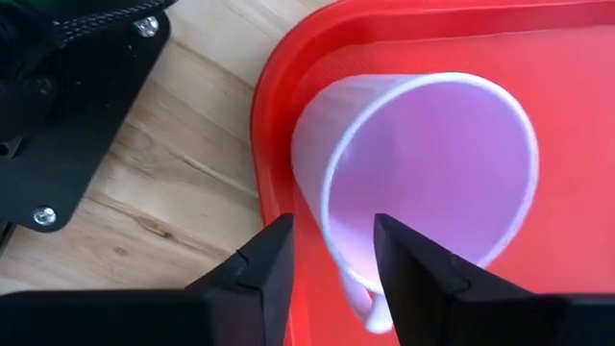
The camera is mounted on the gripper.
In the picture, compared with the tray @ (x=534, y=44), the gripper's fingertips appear lower.
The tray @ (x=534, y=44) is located 200 millimeters from the end effector's fingertips.
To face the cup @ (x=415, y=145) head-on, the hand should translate 49 millimeters right and 12 millimeters up.
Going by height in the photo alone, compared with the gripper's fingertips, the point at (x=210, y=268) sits lower.
